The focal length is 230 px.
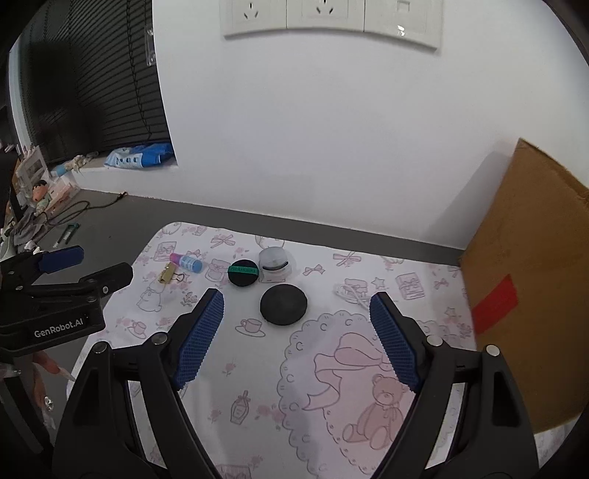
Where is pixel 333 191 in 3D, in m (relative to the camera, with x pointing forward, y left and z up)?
(0.327, -0.055, 0.062)

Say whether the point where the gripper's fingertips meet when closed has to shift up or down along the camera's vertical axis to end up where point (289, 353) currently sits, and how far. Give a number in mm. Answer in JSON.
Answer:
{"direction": "down", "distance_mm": 95}

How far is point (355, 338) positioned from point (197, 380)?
0.609 ft

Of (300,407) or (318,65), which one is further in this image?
(318,65)

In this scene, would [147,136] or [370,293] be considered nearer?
[370,293]

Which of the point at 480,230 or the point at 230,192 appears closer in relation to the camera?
the point at 480,230

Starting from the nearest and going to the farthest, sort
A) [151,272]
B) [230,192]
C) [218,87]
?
[218,87], [151,272], [230,192]

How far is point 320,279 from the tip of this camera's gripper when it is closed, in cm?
17.1

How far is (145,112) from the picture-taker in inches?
13.40

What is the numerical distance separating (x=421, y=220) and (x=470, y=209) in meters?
0.087

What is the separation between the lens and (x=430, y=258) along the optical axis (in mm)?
316

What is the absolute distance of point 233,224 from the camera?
0.377 meters

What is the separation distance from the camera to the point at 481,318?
0.208 meters

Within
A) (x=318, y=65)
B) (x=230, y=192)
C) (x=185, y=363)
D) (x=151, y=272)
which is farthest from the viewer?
(x=230, y=192)

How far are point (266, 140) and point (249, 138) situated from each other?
0.083ft

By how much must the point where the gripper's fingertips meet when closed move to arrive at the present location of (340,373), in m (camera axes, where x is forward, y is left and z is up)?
(0.077, -0.047, -0.113)

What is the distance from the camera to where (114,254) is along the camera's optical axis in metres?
0.323

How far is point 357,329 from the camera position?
243mm

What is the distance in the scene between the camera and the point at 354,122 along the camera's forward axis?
0.248 metres

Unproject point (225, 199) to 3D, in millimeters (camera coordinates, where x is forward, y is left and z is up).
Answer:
(392, 126, 61)

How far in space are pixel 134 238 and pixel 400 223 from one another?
1.551 feet

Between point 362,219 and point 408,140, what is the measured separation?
0.145 metres

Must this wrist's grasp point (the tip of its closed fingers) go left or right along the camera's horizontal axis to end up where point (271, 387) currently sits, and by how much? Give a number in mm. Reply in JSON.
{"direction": "left", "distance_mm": 27}

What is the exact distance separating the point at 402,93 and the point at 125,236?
0.512 meters

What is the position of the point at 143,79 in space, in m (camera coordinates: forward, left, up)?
(0.284, 0.292, 0.295)

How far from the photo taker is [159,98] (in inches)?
12.33

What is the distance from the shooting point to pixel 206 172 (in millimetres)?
360
